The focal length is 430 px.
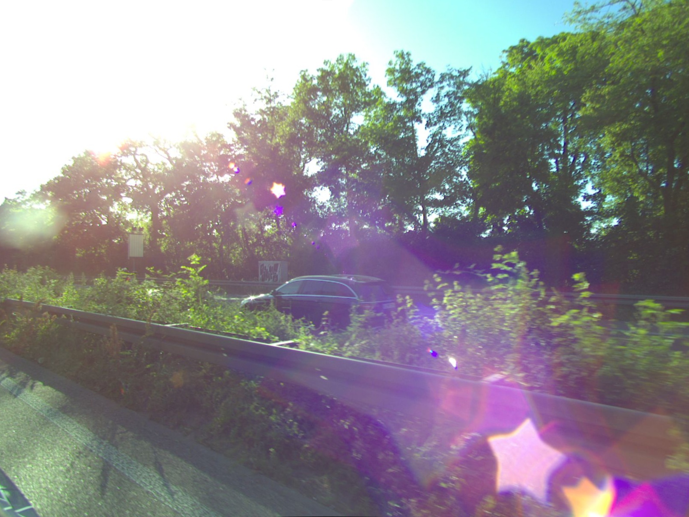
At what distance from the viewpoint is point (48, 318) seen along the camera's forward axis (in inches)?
293

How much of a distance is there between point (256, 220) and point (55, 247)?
1540 inches

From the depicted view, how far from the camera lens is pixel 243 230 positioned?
33232 millimetres

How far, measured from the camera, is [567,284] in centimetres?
1771

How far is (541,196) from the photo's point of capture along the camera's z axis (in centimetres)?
1776

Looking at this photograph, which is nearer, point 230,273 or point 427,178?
point 427,178

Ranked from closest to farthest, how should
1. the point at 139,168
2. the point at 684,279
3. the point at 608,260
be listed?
the point at 684,279, the point at 608,260, the point at 139,168

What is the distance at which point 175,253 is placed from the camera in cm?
3781

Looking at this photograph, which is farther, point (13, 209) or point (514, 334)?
point (13, 209)

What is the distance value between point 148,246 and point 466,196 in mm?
35393

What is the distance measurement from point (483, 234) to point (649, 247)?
6.62 metres

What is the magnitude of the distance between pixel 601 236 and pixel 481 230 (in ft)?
15.4

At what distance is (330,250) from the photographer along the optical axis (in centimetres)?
2583

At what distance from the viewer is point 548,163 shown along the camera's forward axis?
17.0 metres

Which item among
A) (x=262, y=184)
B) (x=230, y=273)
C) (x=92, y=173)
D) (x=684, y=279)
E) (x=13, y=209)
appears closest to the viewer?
(x=684, y=279)

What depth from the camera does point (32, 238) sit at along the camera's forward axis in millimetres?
64498

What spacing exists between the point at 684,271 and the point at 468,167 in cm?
888

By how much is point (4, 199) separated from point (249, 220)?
68287 mm

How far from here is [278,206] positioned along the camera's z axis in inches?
1047

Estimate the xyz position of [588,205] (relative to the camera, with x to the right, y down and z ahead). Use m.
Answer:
(9.60, -2.03, 17.29)

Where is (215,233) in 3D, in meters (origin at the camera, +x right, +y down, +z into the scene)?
(-9.98, -1.90, 32.88)

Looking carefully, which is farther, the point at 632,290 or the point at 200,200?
the point at 200,200

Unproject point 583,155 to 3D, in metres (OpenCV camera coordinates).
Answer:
(16.02, -6.68, 29.35)
